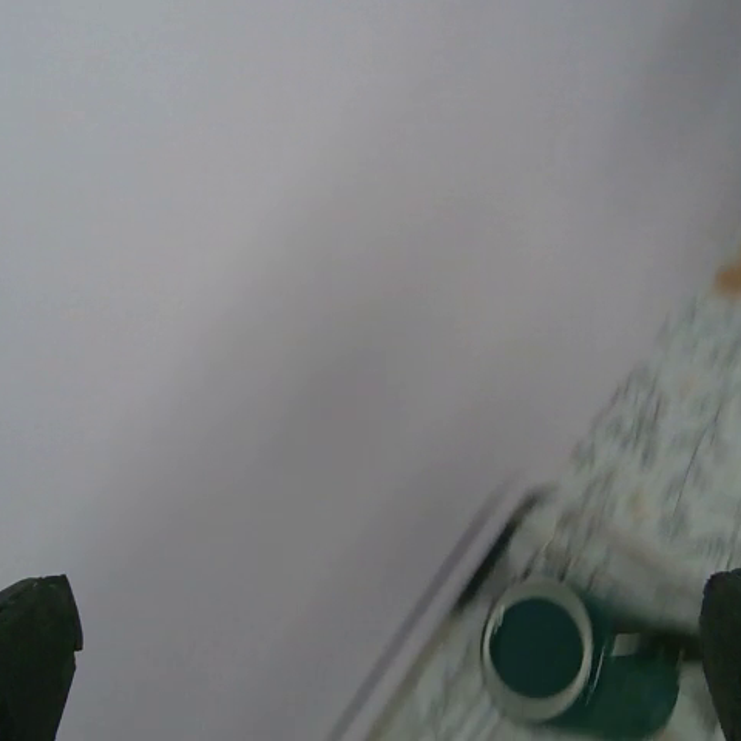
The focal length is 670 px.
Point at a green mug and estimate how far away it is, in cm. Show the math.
Pixel: (579, 675)
Opposite edges: (482, 639), (676, 679)
Size in the image = √((676 − 482)² + (679 − 639)²) = 198 px
Real size ≈ 10.7 cm
Depth = focal length × real size / size in the image = 670 × 10.7 / 198 = 36.2 cm
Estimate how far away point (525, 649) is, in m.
0.374
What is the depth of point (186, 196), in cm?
33.0
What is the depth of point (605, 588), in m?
0.474
